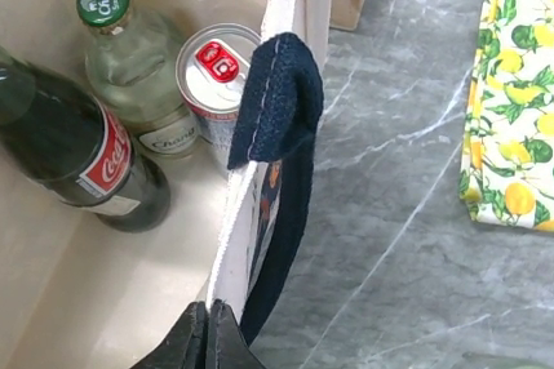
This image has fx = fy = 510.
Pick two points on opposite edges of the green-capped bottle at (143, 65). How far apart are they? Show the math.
Physical size ≈ 5.0 cm
Edges: (88, 75), (174, 60)
Size in pixels = √((174 - 88)² + (75 - 60)²) = 87 px
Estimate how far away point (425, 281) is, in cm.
37.0
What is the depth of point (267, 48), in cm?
13.9
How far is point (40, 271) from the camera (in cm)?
38.2
